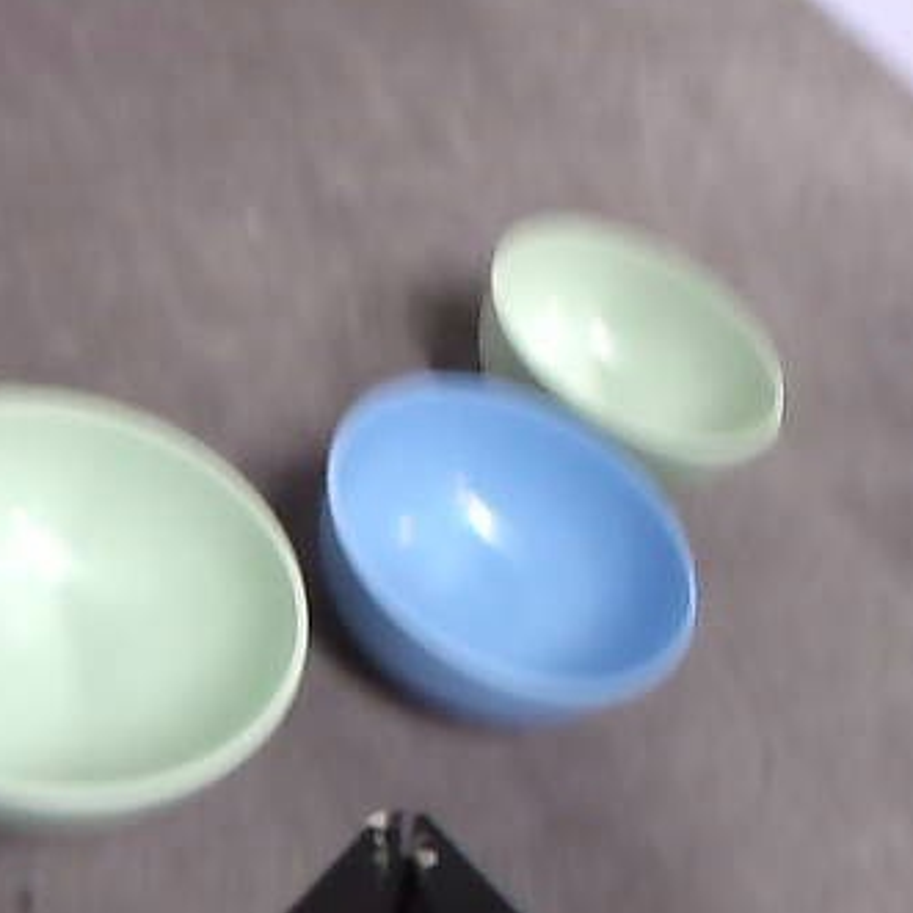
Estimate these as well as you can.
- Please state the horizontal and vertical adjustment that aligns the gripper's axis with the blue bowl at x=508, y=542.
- 4.1 centimetres to the right, then 7.2 centimetres down
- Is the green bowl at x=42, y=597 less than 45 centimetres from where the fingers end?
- Yes
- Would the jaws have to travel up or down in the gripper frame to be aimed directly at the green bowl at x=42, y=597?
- Down
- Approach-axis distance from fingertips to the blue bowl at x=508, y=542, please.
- 34.0 centimetres
